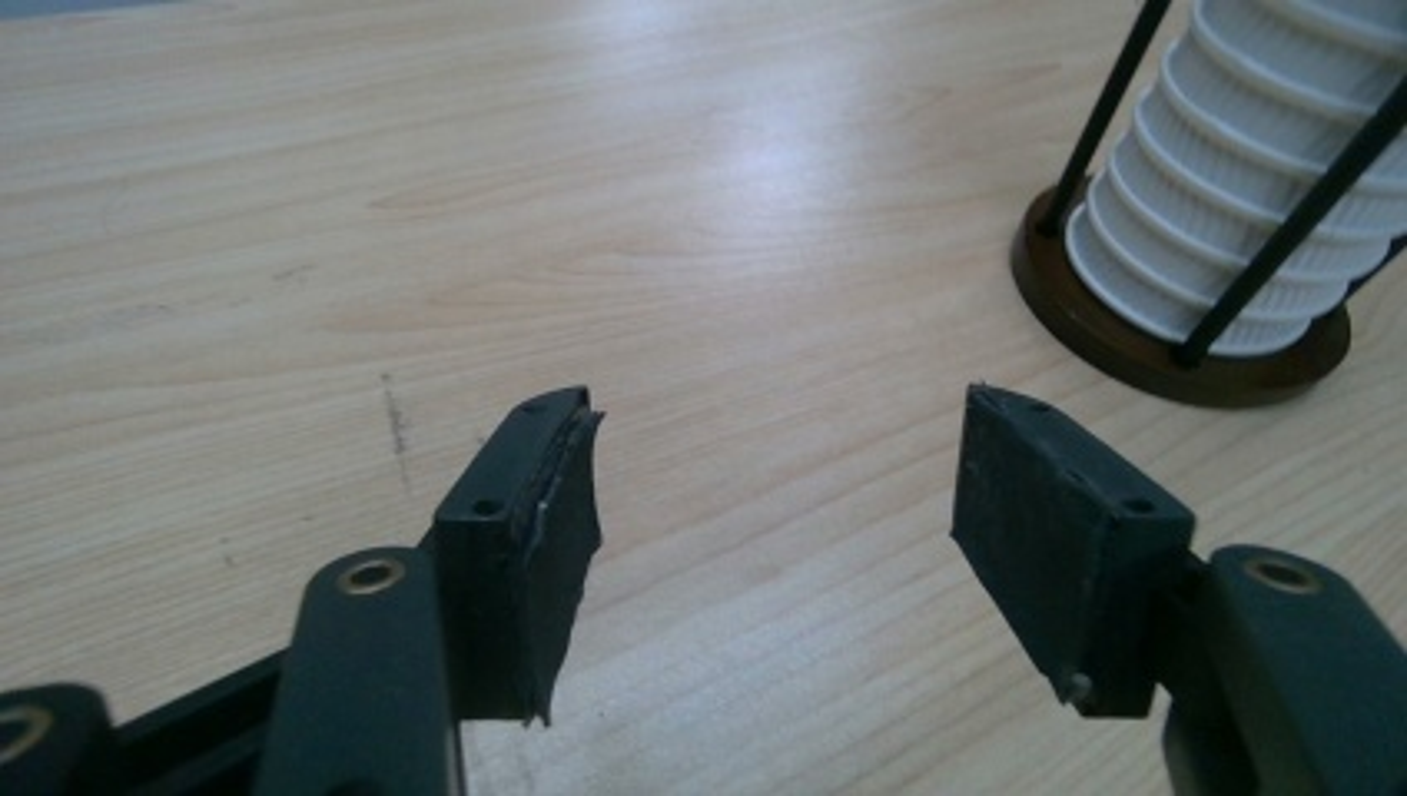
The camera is 6 inches above the table.
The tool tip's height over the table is 3 inches.
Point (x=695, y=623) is 0 inches above the table.
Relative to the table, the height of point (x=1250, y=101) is 3 inches.
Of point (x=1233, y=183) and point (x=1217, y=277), point (x=1233, y=183) is higher.
